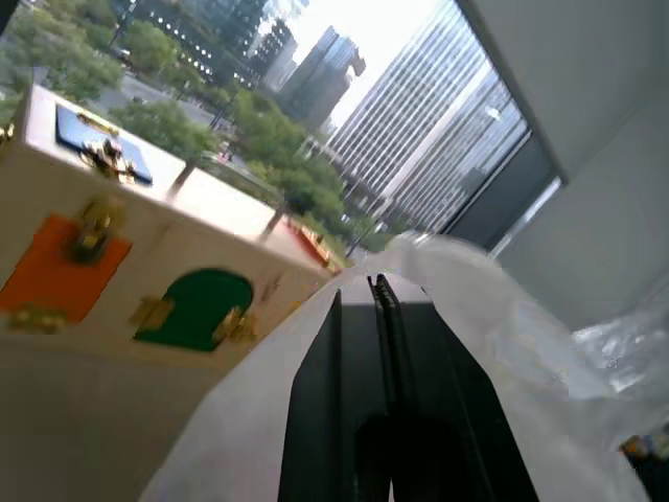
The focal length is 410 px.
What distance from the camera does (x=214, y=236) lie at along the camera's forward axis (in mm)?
317

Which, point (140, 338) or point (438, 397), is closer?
point (438, 397)

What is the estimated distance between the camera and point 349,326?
0.246 feet

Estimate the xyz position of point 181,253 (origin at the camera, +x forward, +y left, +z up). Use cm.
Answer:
(31.0, 11.6, -0.1)

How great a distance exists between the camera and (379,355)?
70 mm

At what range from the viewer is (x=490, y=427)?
6.1cm

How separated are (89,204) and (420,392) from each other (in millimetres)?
267

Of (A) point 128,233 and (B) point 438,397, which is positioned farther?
(A) point 128,233

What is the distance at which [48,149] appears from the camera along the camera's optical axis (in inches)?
9.56

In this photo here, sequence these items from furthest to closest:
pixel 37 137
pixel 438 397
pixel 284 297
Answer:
pixel 284 297, pixel 37 137, pixel 438 397

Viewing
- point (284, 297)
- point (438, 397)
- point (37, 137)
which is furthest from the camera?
point (284, 297)

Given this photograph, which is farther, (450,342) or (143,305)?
(143,305)

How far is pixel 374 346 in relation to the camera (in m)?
0.071

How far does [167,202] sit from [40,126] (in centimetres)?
9.1

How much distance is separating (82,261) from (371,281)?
25.6cm

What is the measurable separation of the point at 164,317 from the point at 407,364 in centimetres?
30.6

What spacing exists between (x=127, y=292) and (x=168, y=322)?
1.84 inches

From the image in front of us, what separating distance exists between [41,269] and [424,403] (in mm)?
292

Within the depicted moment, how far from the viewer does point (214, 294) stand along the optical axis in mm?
345

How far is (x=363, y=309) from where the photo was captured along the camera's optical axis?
0.264ft

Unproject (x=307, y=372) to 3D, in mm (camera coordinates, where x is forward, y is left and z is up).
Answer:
(71, 5, -21)

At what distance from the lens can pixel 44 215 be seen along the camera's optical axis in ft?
0.832

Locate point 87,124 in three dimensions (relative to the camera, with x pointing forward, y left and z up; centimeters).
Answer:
(31.0, 18.8, 9.7)
